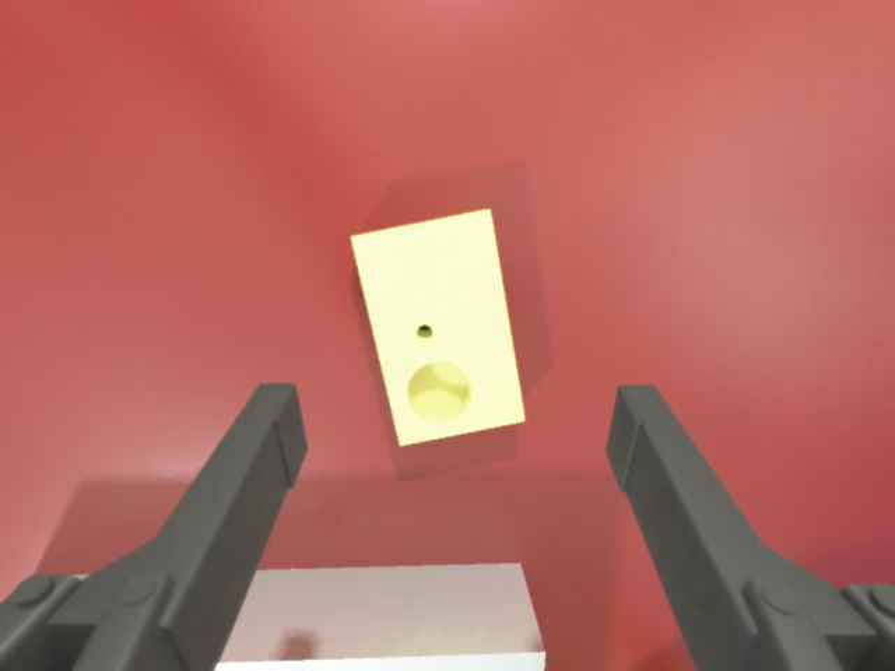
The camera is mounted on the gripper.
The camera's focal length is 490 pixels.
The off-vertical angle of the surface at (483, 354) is 90°.
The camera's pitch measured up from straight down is 14°.
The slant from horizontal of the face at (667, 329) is 0°.
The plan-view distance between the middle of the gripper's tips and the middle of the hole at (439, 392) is 3 centimeters.
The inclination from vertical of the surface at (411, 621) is 0°.
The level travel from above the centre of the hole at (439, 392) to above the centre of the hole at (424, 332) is 3 centimeters.
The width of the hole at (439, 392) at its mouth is 3 centimeters.
